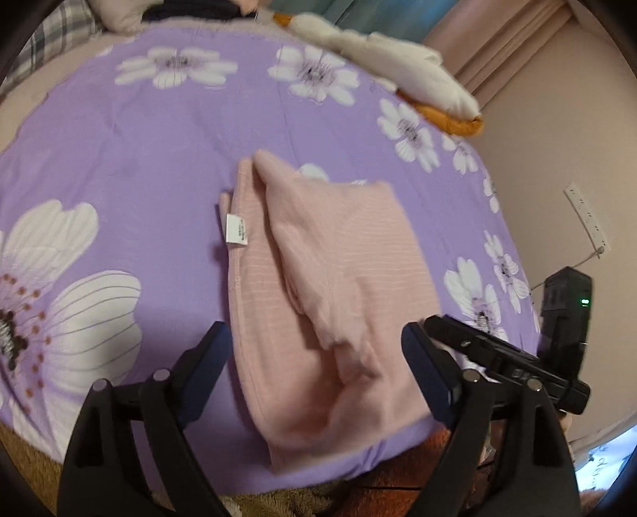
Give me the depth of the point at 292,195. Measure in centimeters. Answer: Close to 16.6 cm.
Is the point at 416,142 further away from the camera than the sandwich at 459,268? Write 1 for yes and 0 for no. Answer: I don't see any sandwich in this image.
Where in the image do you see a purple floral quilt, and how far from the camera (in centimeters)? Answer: 159,131, 20.1 cm
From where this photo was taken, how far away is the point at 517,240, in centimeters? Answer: That's 102.6 cm.
